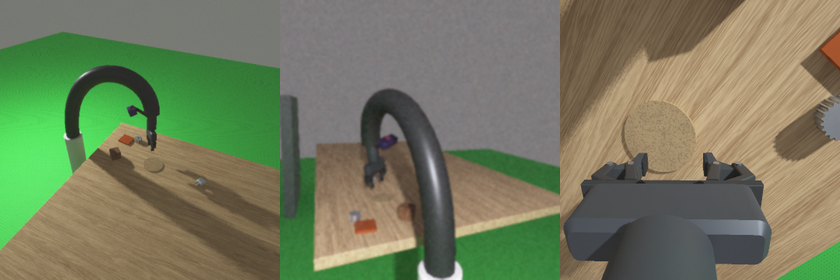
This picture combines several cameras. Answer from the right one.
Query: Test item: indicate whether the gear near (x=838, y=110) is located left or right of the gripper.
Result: Right.
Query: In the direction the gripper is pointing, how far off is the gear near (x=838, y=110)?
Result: 0.021 m.
